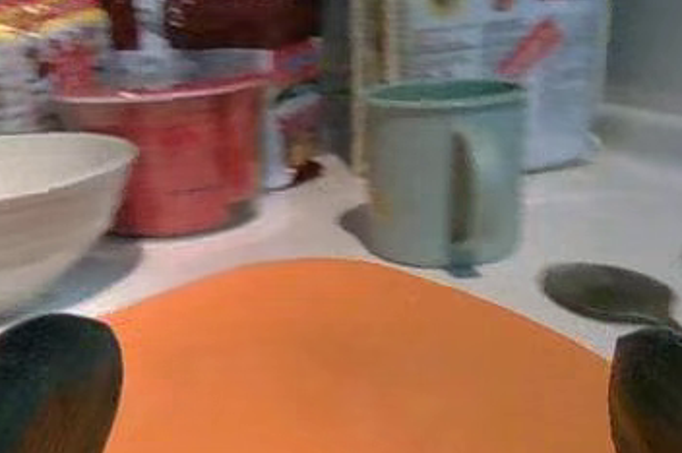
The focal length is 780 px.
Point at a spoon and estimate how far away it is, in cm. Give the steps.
Pixel: (595, 291)
Endpoints: (542, 284), (672, 303)
Size in pixels = √((672 - 542)² + (303 - 284)²) = 131 px
Physical size ≈ 5.4 cm
Depth = focal length · physical size / size in pixels = 780 · 5.4 / 131 = 32.2 cm
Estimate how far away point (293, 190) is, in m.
0.557
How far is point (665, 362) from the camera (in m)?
0.089
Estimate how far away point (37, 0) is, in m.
0.518
